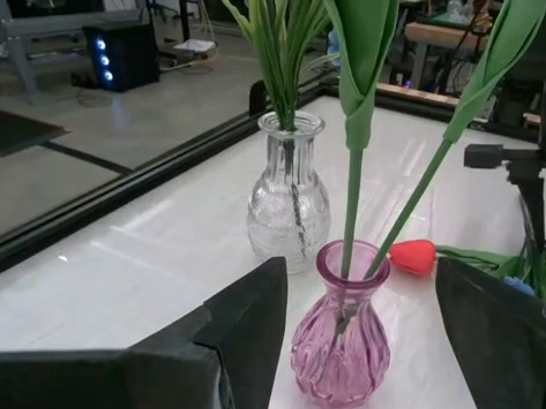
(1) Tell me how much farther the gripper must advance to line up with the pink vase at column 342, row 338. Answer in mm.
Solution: 71 mm
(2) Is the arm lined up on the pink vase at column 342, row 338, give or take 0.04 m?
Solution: no
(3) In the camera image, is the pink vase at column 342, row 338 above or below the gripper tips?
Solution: below
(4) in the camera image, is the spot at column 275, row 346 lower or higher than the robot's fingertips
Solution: lower
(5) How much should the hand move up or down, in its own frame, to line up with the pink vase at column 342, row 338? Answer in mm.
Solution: down: 79 mm
